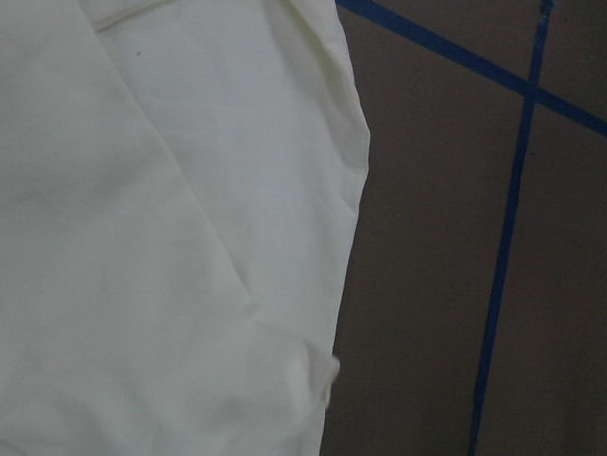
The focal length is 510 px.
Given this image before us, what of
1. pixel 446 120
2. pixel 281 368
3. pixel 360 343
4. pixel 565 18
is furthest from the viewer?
pixel 565 18

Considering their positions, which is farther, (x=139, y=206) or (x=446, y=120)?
(x=446, y=120)

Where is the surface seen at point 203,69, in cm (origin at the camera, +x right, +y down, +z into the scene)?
(-4.3, -6.8, 22.0)

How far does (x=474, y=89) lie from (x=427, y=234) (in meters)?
0.092

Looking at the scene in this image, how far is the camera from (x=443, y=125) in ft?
0.961

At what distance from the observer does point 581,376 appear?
36.4 centimetres

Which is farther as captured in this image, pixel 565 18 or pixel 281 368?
pixel 565 18

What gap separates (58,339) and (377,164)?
0.560 ft

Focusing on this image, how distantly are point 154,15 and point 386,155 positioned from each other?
0.434 feet

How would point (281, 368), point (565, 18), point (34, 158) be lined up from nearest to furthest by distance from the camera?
point (34, 158), point (281, 368), point (565, 18)

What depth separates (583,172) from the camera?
1.168 feet

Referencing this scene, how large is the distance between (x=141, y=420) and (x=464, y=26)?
10.52 inches

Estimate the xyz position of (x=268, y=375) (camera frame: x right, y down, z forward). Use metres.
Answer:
(-0.016, 0.067, 0.232)

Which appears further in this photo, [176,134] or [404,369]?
[404,369]

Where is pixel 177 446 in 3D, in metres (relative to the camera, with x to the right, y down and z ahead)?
(-0.053, 0.092, 0.216)

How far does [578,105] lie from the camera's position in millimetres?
351

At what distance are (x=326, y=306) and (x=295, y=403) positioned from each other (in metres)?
0.048

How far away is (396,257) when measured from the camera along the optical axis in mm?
280

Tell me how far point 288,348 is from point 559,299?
21.2 centimetres

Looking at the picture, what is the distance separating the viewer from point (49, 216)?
0.193 m

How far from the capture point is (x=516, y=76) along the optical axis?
320 mm

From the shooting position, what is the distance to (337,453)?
0.267 metres

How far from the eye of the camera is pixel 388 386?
28.1 centimetres
